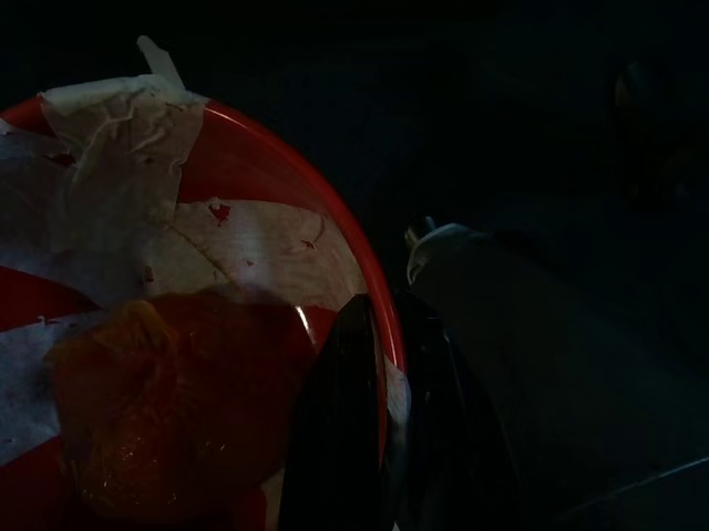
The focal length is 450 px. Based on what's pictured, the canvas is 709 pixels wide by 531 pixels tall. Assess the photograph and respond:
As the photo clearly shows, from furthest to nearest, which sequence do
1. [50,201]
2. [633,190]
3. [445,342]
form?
[633,190]
[50,201]
[445,342]

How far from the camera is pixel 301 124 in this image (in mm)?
602

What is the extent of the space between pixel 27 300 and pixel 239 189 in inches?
2.94

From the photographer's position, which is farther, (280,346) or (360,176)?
(360,176)

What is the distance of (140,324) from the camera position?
0.126 m

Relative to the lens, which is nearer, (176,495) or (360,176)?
(176,495)

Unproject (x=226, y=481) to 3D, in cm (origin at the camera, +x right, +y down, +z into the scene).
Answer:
(-3.7, 6.1, 12.5)

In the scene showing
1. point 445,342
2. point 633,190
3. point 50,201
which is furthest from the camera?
point 633,190

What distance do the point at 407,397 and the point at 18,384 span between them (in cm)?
12.8

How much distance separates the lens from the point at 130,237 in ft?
0.469

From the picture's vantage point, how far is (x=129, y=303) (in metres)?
0.131

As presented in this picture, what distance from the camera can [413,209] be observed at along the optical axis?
61.2 cm

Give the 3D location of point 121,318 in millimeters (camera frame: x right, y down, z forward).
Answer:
(-68, 15, 128)

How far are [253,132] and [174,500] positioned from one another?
9.9 centimetres

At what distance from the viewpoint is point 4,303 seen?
5.25 inches

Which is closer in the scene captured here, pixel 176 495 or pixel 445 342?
pixel 445 342

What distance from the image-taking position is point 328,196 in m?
0.090

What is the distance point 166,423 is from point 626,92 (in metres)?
0.633

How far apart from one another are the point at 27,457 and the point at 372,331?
12.4 cm

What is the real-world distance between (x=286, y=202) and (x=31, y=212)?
67mm

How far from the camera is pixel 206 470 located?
0.405 feet

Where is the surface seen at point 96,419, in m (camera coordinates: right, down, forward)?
(-0.072, 0.043, 0.123)

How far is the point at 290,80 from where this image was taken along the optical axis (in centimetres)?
59.0
